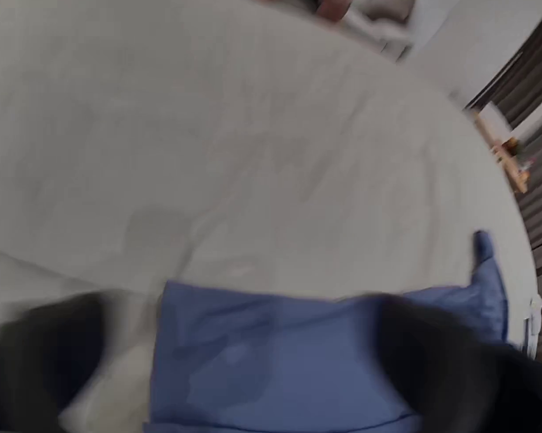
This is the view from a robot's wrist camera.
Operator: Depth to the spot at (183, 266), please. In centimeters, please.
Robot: 19.6
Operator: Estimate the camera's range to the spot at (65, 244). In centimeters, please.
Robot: 15.9
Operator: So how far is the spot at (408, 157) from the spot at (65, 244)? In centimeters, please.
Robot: 51.6
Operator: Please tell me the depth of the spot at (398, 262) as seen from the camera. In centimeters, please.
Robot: 29.9
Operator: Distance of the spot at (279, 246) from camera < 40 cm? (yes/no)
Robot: yes
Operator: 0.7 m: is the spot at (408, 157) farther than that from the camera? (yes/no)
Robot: no
